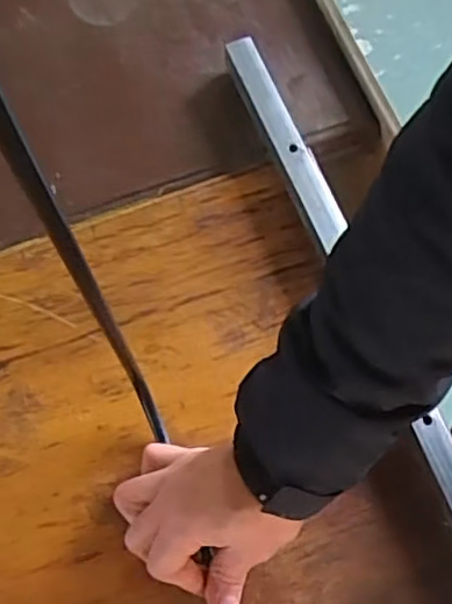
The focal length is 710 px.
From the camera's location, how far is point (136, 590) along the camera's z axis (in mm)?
511

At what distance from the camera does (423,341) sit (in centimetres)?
37.6

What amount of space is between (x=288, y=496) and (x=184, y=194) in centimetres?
30.5

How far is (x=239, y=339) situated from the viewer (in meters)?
0.588

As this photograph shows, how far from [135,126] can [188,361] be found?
0.242 meters

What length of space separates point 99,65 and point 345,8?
1168mm

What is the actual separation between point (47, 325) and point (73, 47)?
0.286 m

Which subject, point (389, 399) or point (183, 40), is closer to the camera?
point (389, 399)

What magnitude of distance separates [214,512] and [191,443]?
0.348 feet

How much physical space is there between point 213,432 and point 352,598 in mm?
168

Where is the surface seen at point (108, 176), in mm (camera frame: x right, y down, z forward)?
(-104, -109, 669)

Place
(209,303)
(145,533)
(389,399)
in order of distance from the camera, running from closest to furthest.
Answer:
(389,399), (145,533), (209,303)

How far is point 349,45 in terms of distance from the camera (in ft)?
2.284

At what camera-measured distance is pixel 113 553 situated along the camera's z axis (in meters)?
0.522

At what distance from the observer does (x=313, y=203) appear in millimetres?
602

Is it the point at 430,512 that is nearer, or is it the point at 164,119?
the point at 430,512

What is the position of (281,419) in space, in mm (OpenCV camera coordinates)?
(36, 75, 436)

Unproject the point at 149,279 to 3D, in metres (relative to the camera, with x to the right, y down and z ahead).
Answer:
(-0.064, -0.016, 0.613)

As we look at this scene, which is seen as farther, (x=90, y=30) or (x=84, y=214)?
(x=90, y=30)

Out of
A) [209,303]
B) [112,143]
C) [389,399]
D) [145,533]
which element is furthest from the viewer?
[112,143]

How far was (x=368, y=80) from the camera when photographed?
0.686m

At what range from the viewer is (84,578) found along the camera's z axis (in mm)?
514

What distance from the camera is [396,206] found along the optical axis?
34.7 cm
